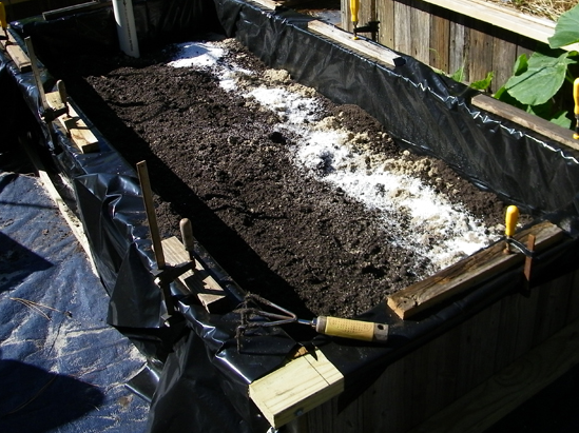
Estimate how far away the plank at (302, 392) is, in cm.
135.9
